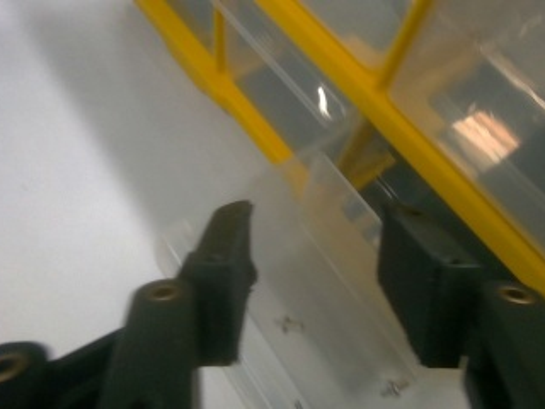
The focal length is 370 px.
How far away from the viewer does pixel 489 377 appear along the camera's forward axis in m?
0.07

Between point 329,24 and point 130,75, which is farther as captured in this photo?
point 130,75

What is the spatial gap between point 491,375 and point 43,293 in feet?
0.75

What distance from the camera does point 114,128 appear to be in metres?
0.27

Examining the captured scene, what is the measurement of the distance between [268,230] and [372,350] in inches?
3.83

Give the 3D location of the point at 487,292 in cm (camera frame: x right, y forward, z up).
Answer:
(3.9, 6.6, -1.6)

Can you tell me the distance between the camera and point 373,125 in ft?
0.55

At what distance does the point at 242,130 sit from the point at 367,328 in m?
0.16

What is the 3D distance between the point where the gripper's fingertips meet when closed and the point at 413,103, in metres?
0.07

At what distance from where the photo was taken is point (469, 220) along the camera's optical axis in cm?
13.7

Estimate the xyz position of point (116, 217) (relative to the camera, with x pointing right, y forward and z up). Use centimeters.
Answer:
(-10.0, 23.9, -0.8)

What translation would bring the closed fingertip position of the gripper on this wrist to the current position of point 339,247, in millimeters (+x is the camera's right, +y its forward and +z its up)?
(33, 130, -20)

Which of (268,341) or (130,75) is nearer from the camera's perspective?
(268,341)

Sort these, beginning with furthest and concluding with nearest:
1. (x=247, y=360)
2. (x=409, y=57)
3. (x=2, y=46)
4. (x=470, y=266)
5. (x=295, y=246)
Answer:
(x=2, y=46) → (x=295, y=246) → (x=247, y=360) → (x=409, y=57) → (x=470, y=266)

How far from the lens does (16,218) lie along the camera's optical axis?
0.23 m

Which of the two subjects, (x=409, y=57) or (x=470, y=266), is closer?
(x=470, y=266)

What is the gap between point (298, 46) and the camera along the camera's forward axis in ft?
0.56

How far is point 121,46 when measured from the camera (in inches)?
11.82

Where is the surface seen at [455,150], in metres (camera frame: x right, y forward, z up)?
(0.068, 0.134, 0.020)

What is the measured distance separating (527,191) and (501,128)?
0.02m

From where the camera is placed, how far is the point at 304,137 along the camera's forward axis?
0.23 metres

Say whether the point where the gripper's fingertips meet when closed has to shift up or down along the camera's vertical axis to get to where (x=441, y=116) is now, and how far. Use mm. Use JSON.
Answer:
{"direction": "up", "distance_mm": 40}

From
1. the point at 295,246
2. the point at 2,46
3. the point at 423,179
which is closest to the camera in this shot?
the point at 423,179

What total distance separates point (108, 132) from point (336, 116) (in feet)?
0.58

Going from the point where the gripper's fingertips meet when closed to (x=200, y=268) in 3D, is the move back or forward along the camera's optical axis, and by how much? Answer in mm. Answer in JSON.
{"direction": "back", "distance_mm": 38}

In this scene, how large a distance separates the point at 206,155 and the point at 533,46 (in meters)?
0.20

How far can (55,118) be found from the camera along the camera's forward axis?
0.870 ft
